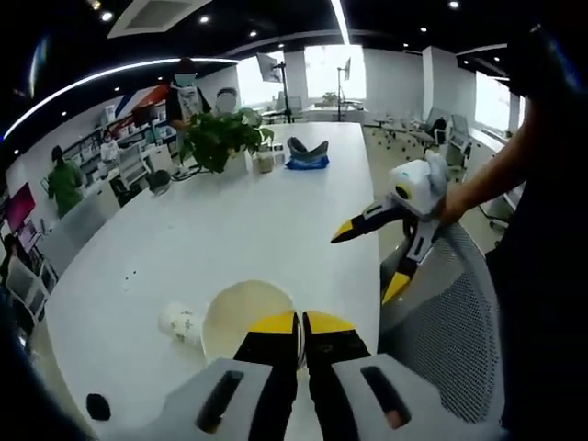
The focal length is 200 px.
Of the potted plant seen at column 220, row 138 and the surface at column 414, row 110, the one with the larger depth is the surface at column 414, row 110.
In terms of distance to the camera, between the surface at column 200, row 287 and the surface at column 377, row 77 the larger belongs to the surface at column 377, row 77.
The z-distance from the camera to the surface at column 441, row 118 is 6.8 feet.
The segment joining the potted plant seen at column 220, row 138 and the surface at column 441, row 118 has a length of 10.3 feet.
